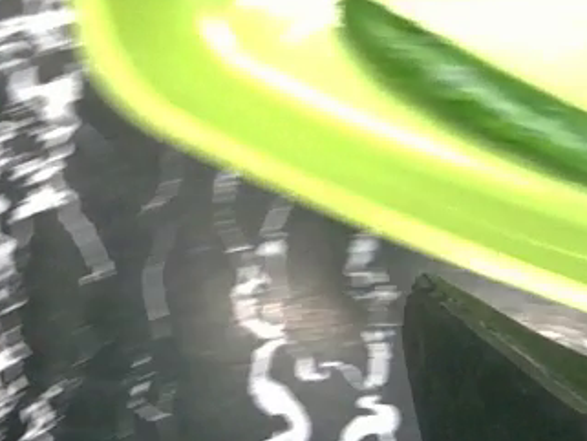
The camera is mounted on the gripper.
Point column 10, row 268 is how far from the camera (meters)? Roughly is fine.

approximately 0.37 meters

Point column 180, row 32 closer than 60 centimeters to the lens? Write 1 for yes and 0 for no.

1

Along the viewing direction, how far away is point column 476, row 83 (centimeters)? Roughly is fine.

approximately 32 centimeters

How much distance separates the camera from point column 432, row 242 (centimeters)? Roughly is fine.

approximately 27 centimeters

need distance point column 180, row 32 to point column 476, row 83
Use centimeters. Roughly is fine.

approximately 12 centimeters

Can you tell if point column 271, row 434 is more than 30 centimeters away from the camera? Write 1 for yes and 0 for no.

1

